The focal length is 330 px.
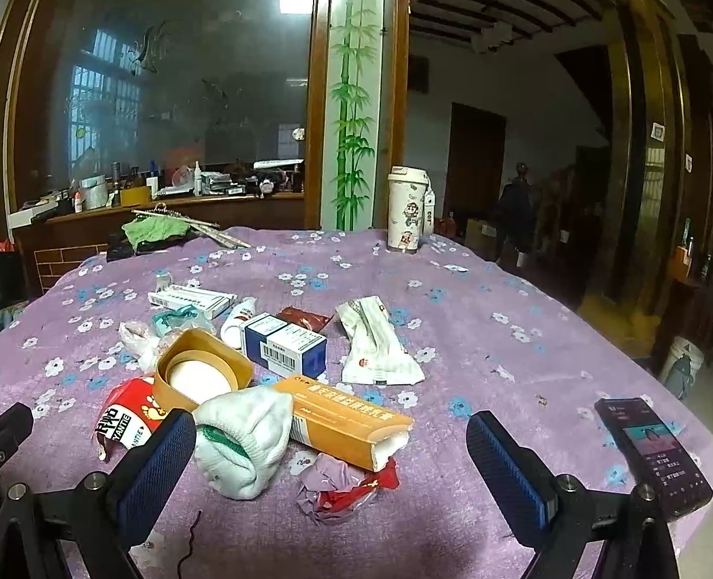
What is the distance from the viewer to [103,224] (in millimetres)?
795

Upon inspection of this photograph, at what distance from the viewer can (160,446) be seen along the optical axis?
0.231 ft

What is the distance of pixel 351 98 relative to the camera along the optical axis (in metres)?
0.991

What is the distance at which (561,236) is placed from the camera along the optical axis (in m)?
2.717

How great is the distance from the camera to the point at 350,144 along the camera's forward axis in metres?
1.054

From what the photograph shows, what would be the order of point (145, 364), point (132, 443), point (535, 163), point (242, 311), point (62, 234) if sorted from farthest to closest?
point (535, 163) > point (62, 234) > point (242, 311) > point (145, 364) > point (132, 443)

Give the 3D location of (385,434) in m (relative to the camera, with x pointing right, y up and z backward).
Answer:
(0.018, -0.081, -0.169)

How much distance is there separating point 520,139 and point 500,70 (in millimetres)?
1151

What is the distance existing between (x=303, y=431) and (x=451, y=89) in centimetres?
489.3

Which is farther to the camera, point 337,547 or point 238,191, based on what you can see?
point 238,191

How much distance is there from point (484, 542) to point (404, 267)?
1.631 feet

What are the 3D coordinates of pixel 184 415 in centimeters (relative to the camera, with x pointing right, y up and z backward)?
(-5.6, -4.0, -8.9)

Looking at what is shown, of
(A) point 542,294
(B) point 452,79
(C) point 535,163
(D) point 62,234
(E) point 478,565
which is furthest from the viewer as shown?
(C) point 535,163

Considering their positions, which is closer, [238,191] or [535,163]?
[238,191]

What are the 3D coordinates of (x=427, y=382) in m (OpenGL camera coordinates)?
(0.065, -0.083, -0.280)

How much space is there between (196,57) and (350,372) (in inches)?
46.30

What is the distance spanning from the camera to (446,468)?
187 millimetres

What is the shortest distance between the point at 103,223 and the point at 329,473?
3.506ft

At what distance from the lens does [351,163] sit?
1.082 metres

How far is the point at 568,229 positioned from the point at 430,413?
324.3 cm

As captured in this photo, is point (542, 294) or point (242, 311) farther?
point (542, 294)

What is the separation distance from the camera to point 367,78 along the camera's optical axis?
3.173 ft

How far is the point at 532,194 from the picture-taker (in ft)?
8.807
